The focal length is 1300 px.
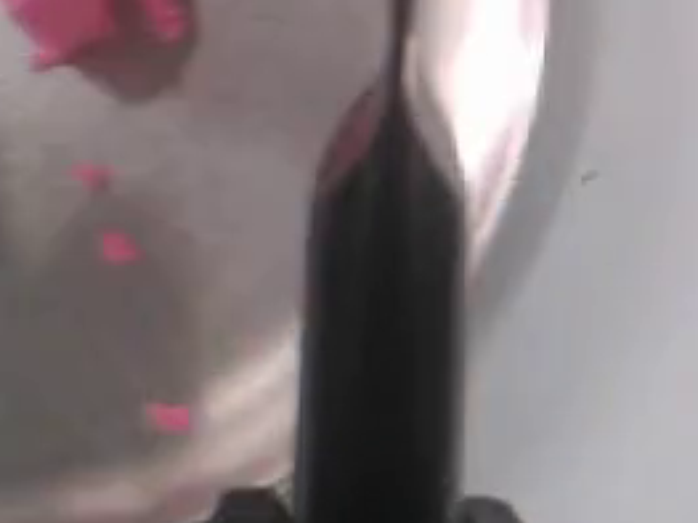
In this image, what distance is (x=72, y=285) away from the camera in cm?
28.5

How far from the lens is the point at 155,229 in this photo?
285 mm

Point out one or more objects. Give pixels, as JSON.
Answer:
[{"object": "knife", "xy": [386, 322]}]

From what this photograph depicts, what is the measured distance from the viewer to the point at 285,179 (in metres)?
0.284

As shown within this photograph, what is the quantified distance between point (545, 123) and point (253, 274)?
2.79 inches

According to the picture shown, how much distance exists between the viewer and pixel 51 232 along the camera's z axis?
0.287 m

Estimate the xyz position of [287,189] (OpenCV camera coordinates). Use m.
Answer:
(-0.013, -0.015, 0.284)

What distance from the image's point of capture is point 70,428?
0.282 m

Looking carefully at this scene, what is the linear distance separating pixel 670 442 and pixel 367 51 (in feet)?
0.347

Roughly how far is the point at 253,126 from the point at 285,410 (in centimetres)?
6.2

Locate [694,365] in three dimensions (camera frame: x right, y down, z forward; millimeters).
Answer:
(73, 22, 276)

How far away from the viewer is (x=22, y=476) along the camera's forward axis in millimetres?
282

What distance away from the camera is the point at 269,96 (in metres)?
0.287

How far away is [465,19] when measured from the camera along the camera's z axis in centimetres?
28.3

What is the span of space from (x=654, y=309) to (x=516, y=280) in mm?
30
